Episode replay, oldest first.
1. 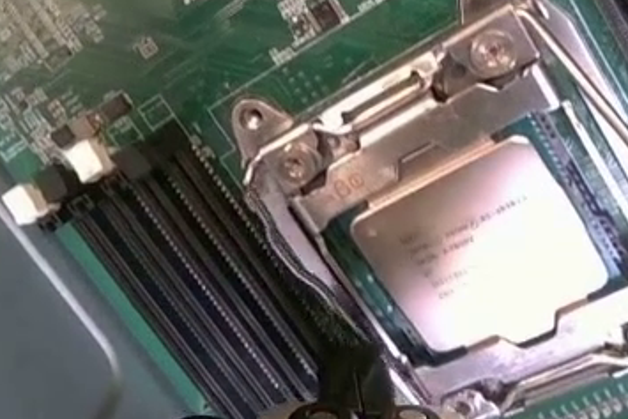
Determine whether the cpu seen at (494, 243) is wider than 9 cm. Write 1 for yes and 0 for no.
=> 0
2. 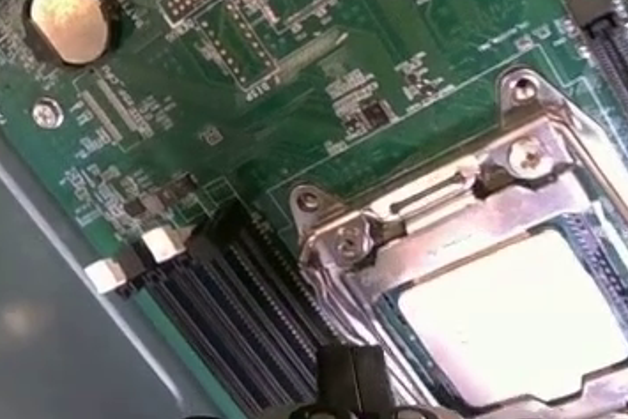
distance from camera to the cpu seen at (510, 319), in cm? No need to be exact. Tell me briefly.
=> Somewhere near 16 cm.
